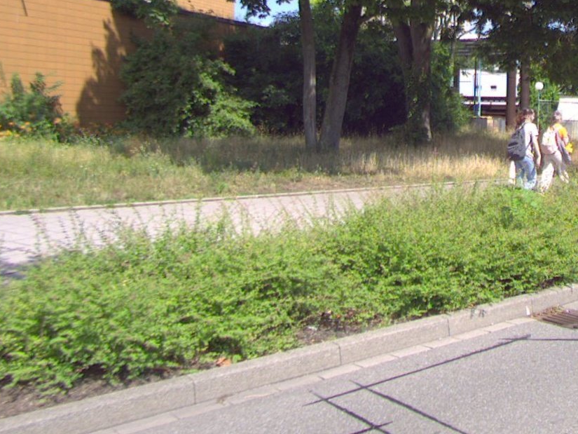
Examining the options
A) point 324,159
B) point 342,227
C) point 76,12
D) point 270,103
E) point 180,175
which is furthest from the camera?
point 270,103

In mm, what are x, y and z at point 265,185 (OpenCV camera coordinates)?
(-379, -546, 12553)

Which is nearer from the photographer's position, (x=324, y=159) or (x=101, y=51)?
(x=324, y=159)

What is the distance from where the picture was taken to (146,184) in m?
12.0

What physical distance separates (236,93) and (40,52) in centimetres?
640

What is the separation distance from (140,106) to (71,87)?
6.92 ft

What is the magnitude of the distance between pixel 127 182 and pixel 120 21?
13.3m

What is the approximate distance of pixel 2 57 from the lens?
2095 cm

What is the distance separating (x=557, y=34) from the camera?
20867 mm

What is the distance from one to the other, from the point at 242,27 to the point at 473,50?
30.9 ft

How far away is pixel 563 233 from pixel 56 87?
19.1 metres

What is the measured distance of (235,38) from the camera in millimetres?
26404

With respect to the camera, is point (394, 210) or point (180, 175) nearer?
point (394, 210)

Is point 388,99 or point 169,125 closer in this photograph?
point 169,125

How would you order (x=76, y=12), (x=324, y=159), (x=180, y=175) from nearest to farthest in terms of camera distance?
(x=180, y=175), (x=324, y=159), (x=76, y=12)

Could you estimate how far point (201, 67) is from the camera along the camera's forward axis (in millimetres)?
23736

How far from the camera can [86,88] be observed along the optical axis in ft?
75.9

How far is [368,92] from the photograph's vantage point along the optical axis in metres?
25.5

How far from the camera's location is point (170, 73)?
23.1 metres

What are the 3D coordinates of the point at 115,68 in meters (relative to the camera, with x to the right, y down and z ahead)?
(-5.65, -4.75, 23.86)

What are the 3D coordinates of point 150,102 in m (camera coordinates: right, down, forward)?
(-4.43, -3.61, 23.40)

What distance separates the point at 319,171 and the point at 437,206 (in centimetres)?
806

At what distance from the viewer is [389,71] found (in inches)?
1045
